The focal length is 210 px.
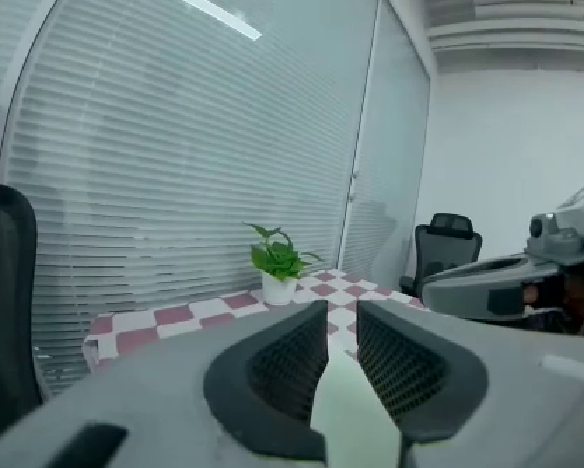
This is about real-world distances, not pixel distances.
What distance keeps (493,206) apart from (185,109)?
206.9cm

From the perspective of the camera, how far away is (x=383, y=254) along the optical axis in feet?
4.315

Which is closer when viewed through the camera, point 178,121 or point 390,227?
point 178,121

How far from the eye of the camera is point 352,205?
95.6cm

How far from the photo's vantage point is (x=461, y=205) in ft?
4.622

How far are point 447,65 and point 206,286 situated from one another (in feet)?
8.953

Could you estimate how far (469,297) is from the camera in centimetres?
10.4

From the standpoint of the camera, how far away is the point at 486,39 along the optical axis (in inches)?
33.78

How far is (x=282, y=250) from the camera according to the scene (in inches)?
24.08

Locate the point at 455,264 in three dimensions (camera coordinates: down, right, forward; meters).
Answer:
(0.270, 1.195, 1.283)

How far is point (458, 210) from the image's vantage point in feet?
4.674

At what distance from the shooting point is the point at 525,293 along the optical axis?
80 millimetres

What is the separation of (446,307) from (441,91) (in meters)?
2.368

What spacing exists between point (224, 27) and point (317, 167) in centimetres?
55.1

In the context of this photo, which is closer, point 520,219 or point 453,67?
point 520,219

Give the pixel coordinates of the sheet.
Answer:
(357, 425)

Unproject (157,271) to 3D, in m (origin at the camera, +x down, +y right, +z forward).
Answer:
(0.098, -0.336, 0.513)
